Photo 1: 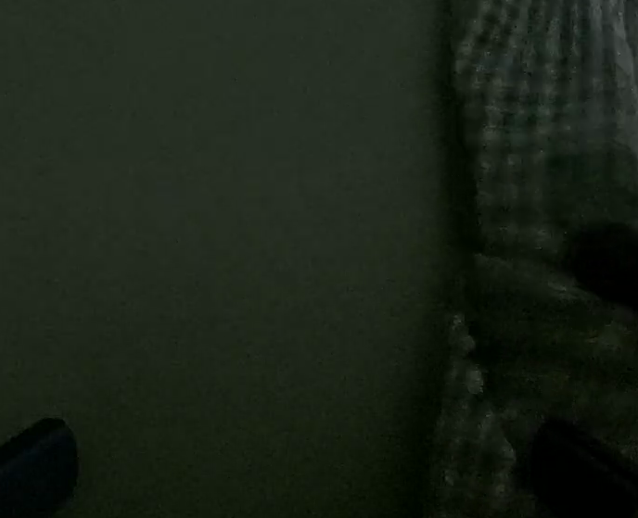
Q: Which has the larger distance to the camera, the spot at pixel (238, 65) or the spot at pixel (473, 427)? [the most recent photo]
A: The spot at pixel (238, 65)
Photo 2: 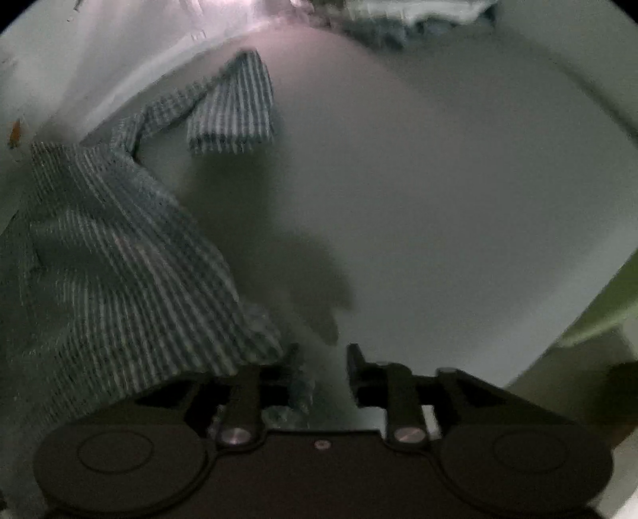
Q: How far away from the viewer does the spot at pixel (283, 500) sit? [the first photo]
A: 7.0in
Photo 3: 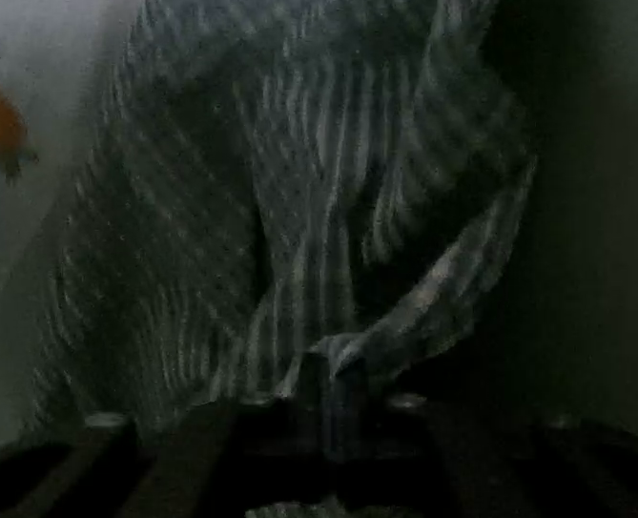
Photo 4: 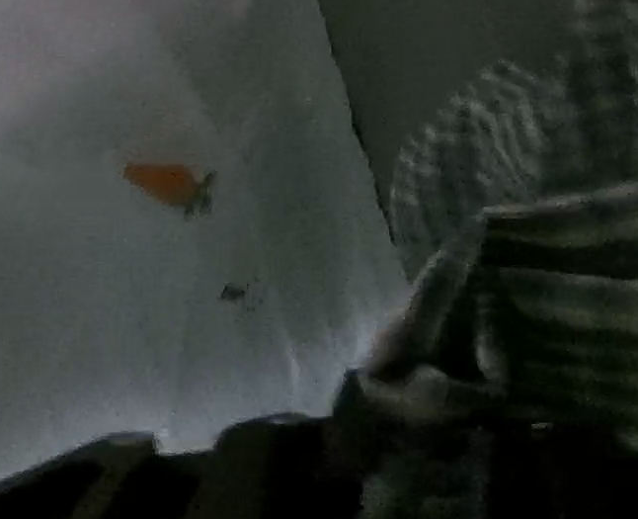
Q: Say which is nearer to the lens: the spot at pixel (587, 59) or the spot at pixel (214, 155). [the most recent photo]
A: The spot at pixel (587, 59)
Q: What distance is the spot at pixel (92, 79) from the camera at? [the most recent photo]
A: 17.4in
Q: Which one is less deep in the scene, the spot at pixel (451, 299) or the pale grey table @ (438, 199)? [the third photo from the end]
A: The spot at pixel (451, 299)
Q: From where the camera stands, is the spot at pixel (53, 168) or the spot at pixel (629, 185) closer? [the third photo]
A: The spot at pixel (629, 185)
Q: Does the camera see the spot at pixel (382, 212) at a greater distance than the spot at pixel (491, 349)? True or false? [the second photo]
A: True
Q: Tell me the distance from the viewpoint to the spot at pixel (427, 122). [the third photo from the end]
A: 10.2in
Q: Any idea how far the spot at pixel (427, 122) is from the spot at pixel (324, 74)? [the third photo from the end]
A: 6.4in
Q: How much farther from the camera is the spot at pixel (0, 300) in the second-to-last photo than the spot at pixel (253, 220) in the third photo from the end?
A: 9.9in
